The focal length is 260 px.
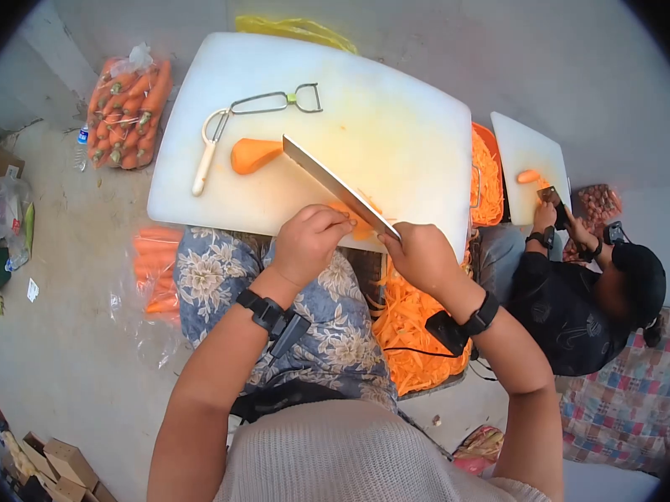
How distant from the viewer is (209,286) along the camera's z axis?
1.102ft

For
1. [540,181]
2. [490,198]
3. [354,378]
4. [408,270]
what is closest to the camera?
[408,270]

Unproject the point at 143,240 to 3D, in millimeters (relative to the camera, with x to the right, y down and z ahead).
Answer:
(-478, -35, 516)

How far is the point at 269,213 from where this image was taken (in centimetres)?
35.4

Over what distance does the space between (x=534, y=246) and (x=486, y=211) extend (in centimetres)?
18.2

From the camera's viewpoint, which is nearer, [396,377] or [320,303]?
[320,303]

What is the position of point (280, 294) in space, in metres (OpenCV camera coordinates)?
(-0.068, 0.055, 0.317)

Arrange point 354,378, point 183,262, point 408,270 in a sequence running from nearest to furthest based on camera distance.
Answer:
point 408,270 → point 183,262 → point 354,378

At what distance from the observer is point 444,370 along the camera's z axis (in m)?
0.640

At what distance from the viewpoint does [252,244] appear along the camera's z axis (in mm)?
504

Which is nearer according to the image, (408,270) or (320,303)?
(408,270)

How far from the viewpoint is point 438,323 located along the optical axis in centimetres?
30.8

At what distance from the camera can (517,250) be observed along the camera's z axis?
0.573 m

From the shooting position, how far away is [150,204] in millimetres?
305

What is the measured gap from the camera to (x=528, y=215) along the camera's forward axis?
24.73 inches

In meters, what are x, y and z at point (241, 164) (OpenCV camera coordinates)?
(-0.124, -0.117, 0.316)

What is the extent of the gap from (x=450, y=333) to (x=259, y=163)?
1.125 ft

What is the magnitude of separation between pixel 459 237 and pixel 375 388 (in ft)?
1.056

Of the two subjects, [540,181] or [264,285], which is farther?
[540,181]

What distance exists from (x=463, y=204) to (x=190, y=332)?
52.8 cm

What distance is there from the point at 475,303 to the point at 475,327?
3.1 centimetres

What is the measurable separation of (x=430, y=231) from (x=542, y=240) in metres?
0.546

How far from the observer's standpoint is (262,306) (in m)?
0.301
